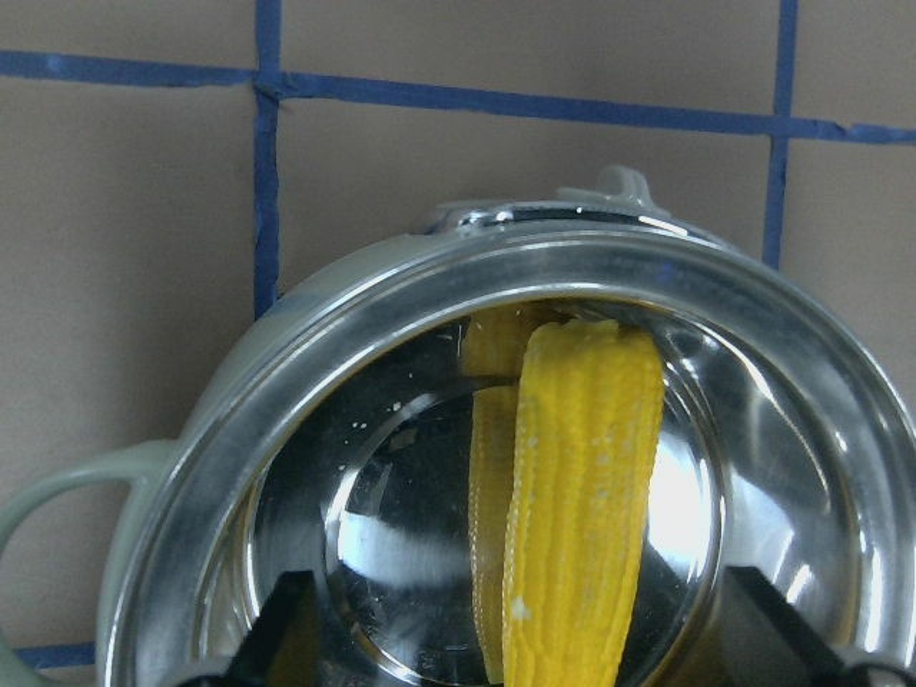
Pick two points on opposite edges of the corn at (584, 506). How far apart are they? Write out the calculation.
Actual size ≈ 4.4 cm
Opposite edges: (511, 500), (646, 511)
Size in the image = √((646 - 511)² + (511 - 500)²) = 135 px
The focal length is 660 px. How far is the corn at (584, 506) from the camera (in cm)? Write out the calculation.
Distance = focal length · actual size / size in the image = 660 · 4.4 / 135 = 21.5 cm
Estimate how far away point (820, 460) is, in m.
0.222
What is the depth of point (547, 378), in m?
0.208
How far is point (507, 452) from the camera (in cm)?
25.0
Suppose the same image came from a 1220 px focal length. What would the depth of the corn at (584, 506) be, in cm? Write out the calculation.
Distance = focal length · actual size / size in the image = 1220 · 4.4 / 135 = 39.8 cm
